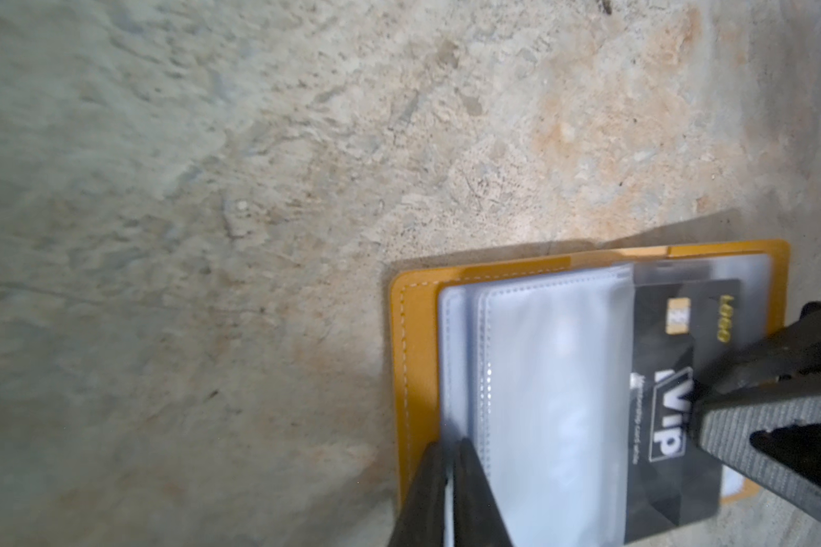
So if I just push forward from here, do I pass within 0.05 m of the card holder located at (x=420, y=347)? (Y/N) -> Y
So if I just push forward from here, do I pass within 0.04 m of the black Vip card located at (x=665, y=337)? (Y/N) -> N
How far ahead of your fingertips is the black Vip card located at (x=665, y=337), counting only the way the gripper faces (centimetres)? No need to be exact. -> Approximately 3 cm.
